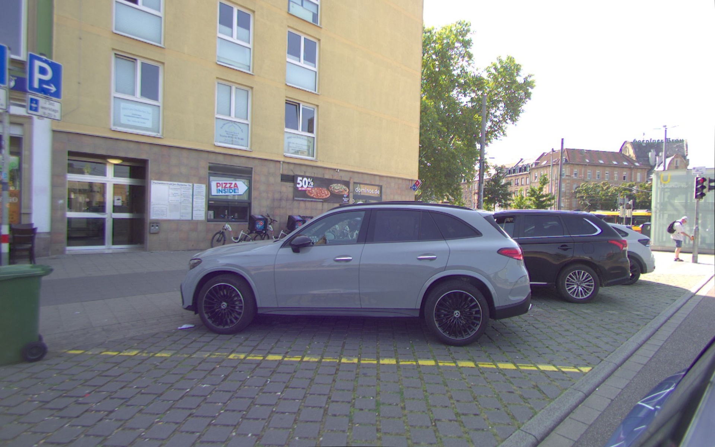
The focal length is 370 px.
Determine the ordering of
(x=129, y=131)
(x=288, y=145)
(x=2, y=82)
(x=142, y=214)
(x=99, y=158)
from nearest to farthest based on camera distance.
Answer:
(x=2, y=82), (x=129, y=131), (x=99, y=158), (x=142, y=214), (x=288, y=145)

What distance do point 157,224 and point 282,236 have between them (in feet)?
27.2

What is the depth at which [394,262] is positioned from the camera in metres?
4.40

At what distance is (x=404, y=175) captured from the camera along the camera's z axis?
63.4 ft

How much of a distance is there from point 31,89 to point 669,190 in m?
25.5

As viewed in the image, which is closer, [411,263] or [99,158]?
[411,263]

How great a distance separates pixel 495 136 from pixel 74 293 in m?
40.3

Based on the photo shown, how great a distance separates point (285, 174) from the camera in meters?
14.7

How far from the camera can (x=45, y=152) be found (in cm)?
984

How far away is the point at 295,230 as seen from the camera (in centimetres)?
469

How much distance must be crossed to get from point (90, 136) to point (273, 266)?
9.08 metres

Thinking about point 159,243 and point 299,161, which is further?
point 299,161

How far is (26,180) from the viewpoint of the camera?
31.5 ft

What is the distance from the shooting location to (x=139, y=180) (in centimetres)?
1242

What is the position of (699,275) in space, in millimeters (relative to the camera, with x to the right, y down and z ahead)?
(9449, 1475, 10087)

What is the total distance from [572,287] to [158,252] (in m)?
10.9

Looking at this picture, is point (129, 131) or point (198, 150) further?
point (198, 150)

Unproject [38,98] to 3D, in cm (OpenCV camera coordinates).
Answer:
(-361, -133, 424)

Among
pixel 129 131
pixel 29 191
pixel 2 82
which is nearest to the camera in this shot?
pixel 2 82

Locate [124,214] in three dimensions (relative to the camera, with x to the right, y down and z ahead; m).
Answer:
(-7.46, -0.14, 12.09)

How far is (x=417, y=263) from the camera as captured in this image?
437 cm

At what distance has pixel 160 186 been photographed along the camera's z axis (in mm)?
11661

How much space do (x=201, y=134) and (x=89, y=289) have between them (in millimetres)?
6950
